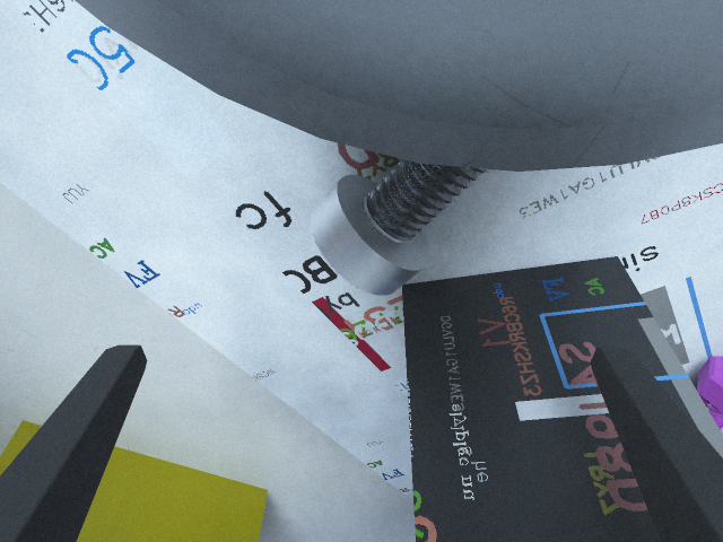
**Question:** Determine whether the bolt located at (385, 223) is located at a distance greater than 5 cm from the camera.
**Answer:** yes

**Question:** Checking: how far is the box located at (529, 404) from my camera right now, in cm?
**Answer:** 11.4

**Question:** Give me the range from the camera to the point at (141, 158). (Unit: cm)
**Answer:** 12.7

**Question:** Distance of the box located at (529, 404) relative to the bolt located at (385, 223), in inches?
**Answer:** 2.2

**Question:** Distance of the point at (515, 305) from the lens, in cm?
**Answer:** 13.7

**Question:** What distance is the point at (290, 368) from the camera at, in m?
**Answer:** 0.186

